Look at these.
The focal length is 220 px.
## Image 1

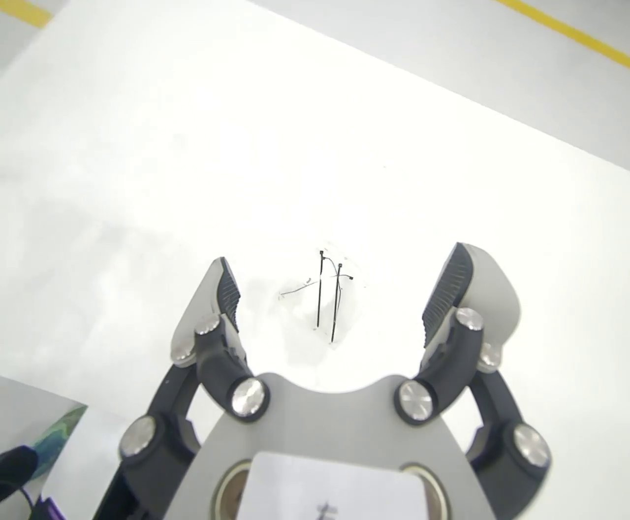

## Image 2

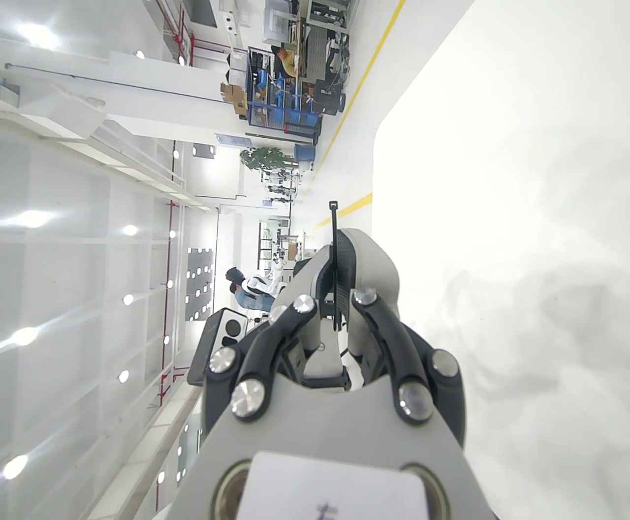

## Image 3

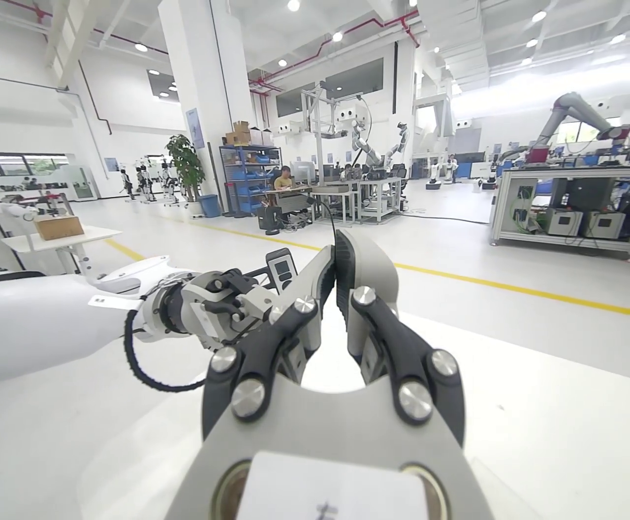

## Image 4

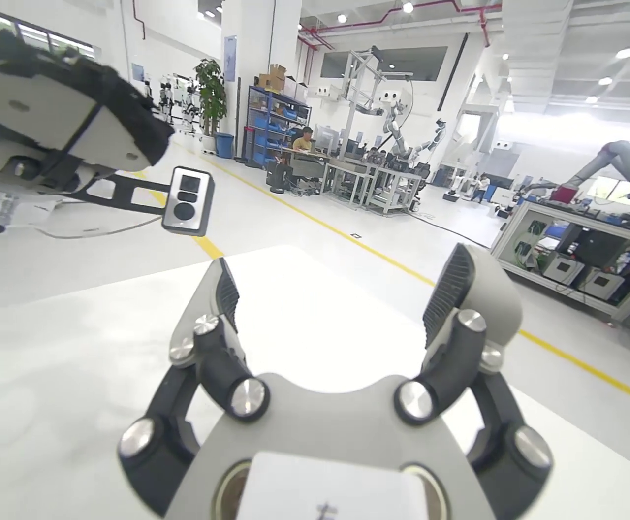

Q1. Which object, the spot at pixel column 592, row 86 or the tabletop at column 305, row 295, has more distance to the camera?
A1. The spot at pixel column 592, row 86

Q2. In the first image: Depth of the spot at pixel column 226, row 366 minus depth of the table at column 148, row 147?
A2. -9.2 inches

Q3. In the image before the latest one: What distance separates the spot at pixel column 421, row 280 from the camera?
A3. 83.8 inches

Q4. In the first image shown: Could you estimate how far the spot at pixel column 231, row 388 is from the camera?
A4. 2.4 inches

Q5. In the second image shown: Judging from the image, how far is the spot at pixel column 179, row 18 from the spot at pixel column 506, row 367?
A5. 337.6 inches

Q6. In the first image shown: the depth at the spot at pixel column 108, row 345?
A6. 9.9 inches

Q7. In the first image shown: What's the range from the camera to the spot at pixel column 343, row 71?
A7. 14.3 inches

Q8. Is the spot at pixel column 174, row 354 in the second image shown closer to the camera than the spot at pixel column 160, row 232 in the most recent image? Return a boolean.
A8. False

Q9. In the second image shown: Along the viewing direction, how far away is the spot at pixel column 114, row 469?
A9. 167.2 inches

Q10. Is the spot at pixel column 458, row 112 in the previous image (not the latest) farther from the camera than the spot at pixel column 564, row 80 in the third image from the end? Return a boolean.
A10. True

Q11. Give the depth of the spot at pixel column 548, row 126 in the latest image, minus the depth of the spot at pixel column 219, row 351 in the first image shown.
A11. 213.6 inches

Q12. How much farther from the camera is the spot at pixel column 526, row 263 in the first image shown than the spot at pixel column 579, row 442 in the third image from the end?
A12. 7.1 inches

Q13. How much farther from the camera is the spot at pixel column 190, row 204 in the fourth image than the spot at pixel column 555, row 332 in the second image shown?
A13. 1.8 inches

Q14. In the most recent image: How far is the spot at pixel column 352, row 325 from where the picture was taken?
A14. 18.2 inches

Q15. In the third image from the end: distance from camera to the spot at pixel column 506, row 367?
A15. 8.4 inches

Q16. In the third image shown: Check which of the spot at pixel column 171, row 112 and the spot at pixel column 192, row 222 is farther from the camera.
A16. The spot at pixel column 171, row 112

